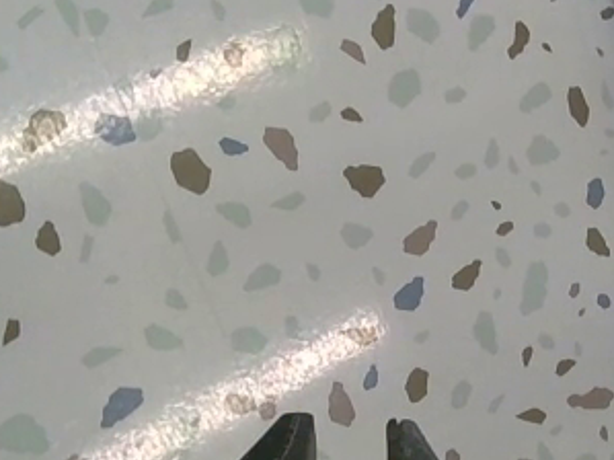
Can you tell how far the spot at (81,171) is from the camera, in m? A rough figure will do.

0.32

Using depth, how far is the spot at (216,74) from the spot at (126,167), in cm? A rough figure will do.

5

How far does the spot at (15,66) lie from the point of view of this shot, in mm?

310

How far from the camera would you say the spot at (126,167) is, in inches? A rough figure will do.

13

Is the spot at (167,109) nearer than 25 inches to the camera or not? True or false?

True

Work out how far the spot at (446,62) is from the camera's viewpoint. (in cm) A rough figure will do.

38

